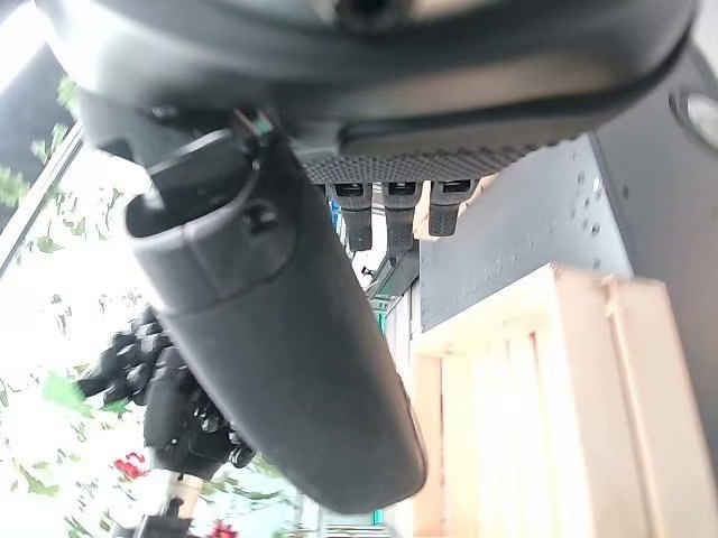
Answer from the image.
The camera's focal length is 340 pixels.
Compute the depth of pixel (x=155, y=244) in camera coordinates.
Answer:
5 centimeters
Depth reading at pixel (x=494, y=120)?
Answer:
5 centimeters
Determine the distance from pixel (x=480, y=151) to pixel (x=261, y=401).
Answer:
6 centimeters
